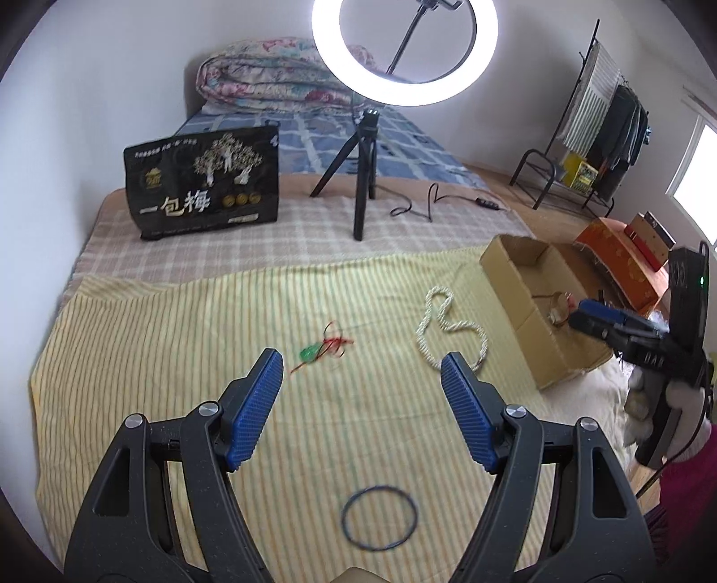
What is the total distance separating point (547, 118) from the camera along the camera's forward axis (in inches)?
62.63

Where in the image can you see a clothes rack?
(591, 134)

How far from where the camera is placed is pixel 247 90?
77.7 cm

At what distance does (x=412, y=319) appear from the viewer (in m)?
0.343

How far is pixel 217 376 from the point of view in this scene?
23.7 cm

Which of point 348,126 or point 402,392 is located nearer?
point 402,392

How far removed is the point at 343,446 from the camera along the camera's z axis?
8.81 inches

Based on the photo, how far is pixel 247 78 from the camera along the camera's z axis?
0.743 metres

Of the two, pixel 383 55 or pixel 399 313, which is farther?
pixel 383 55

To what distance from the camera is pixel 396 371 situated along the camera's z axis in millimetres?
288

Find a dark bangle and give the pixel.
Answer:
[379,523]

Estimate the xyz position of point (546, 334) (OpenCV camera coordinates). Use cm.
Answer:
(24.2, 6.7, 29.3)

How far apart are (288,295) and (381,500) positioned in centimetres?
24.8

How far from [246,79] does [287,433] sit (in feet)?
3.561

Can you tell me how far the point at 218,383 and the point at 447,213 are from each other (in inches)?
20.27

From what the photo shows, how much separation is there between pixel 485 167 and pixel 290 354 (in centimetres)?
222.5

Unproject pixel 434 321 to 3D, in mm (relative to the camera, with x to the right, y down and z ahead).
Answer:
(98, 50, 350)

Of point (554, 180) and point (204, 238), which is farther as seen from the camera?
point (554, 180)

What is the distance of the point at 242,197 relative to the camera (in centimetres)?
36.0
